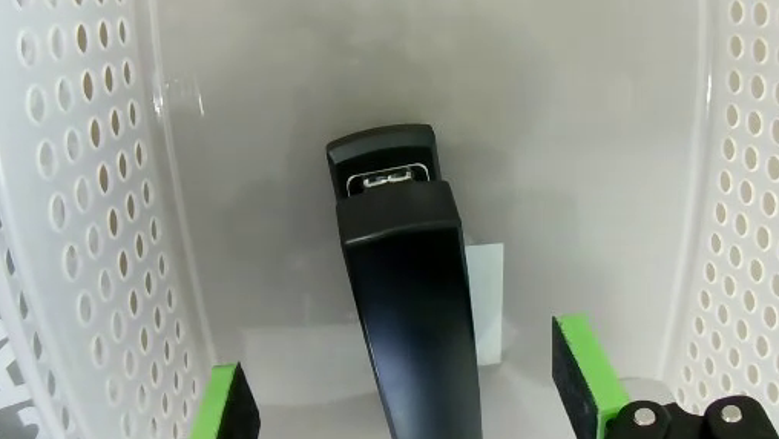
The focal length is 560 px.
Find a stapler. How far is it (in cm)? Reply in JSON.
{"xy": [407, 330], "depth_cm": 14.4}
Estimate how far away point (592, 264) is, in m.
0.199
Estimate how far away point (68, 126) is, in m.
0.115
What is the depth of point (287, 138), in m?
0.168
